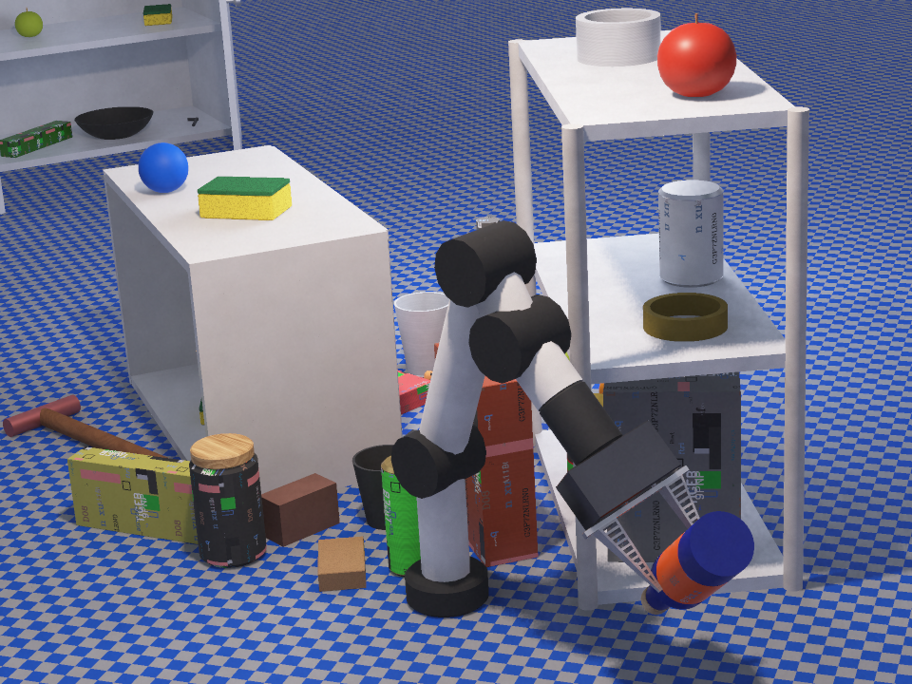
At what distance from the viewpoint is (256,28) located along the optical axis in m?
5.336

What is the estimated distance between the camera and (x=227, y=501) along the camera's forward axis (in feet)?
6.748

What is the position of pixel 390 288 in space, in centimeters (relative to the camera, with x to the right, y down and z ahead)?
(-8.0, -6.6, 222.5)

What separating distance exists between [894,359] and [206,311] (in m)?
1.026

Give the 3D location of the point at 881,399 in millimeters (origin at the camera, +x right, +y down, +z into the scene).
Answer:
(576, 78, 2455)

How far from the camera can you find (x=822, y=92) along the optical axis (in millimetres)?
4174

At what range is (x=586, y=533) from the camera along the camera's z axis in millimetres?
1726

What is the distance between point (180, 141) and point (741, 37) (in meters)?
1.621

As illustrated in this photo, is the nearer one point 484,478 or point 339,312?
point 484,478

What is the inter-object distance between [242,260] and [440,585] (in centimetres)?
47.0

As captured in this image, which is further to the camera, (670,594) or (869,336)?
(869,336)

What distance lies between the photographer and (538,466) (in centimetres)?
231.0

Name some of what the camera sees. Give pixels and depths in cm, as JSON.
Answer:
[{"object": "hammer", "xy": [69, 427], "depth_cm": 246.6}]

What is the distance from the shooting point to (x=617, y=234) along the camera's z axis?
10.595 ft

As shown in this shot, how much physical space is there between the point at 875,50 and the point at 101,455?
2940mm

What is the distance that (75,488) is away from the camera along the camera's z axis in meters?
2.201

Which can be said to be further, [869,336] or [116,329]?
[116,329]

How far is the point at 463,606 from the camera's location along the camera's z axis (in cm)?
195.0
